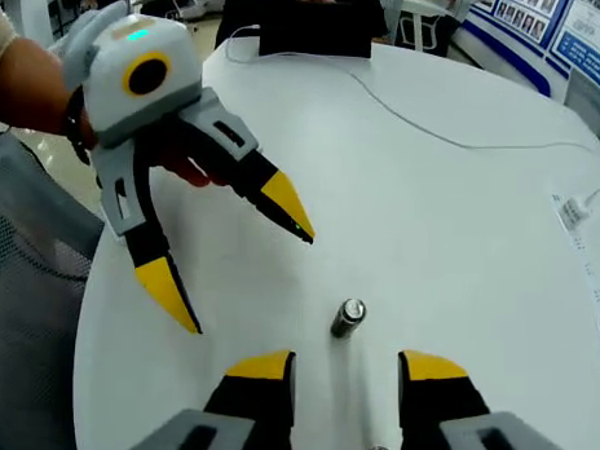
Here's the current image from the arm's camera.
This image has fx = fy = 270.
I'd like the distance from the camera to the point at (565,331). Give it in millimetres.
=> I'd say 167 millimeters.
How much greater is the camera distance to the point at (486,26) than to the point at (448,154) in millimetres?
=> Approximately 1803 millimeters.
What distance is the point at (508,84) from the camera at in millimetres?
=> Approximately 513 millimeters.
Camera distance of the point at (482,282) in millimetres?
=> Close to 208 millimeters.
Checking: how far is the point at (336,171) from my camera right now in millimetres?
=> 280 millimeters.
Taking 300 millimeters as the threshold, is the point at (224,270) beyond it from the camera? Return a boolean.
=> False
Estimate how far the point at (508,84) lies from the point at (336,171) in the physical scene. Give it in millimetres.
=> 664 millimeters or so.
